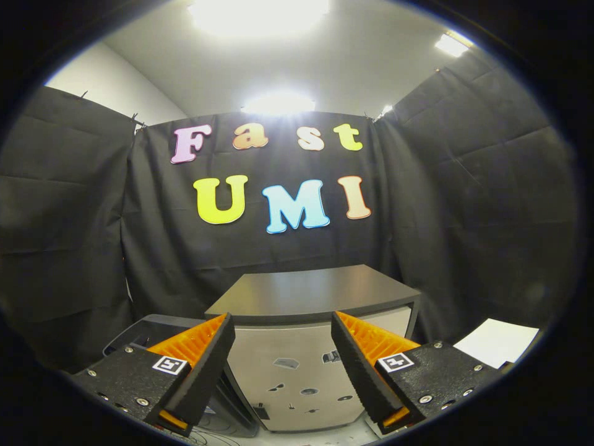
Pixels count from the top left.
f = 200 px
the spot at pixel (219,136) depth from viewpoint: 116.7 centimeters
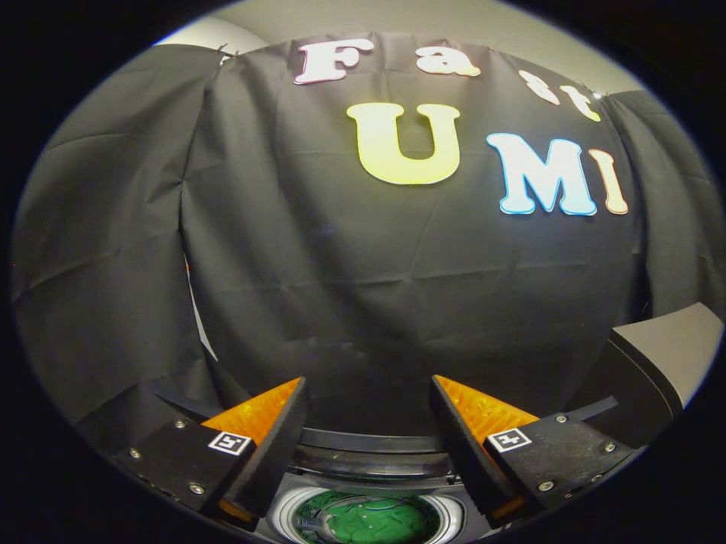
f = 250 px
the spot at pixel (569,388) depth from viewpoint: 62.1 centimeters
